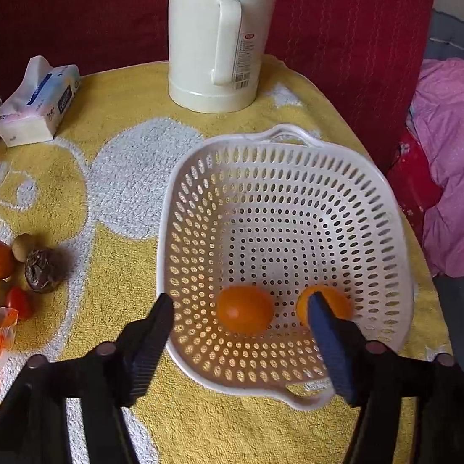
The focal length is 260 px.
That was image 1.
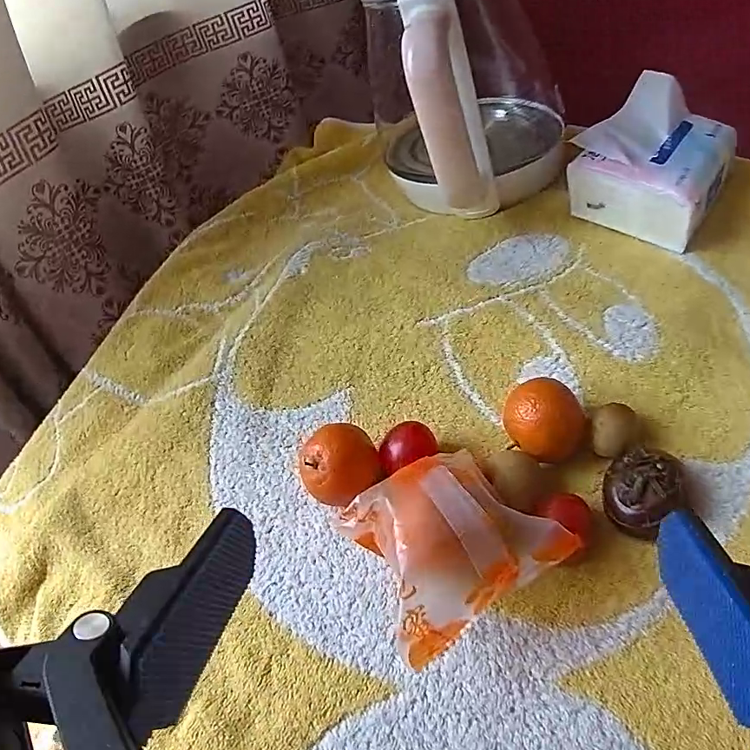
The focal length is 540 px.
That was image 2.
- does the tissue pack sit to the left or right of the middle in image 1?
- Left
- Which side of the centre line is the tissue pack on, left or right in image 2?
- Right
